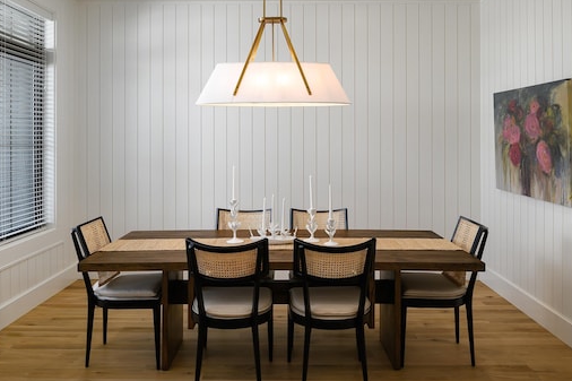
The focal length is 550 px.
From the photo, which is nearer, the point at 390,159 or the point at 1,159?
the point at 1,159

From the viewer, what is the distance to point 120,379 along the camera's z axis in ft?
10.4

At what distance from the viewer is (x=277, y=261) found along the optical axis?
312 cm

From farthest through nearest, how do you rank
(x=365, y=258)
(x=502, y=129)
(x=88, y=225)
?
(x=502, y=129), (x=88, y=225), (x=365, y=258)

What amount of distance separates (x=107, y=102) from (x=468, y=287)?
3.72 metres

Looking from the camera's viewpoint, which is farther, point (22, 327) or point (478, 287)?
point (478, 287)

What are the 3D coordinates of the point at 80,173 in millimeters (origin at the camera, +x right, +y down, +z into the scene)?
(-1996, -166, 5372)

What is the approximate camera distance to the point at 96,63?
529 cm

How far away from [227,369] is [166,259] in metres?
0.75

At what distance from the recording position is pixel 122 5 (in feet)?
17.3

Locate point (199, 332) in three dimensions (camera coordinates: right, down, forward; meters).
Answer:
(-0.46, 0.76, 2.99)

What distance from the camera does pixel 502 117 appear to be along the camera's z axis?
4652 mm

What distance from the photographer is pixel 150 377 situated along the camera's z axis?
10.5 feet

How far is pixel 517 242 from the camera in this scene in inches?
180

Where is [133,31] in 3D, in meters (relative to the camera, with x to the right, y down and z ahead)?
(-1.46, -1.53, 5.28)

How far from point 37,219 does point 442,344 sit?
339 cm

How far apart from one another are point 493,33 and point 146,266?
3744mm

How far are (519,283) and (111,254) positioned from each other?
126 inches

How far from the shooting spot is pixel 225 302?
3043 millimetres

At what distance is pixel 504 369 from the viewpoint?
330 centimetres

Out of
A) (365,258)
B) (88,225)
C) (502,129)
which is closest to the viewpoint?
(365,258)

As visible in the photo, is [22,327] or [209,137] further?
[209,137]

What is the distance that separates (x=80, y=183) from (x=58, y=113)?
78 centimetres
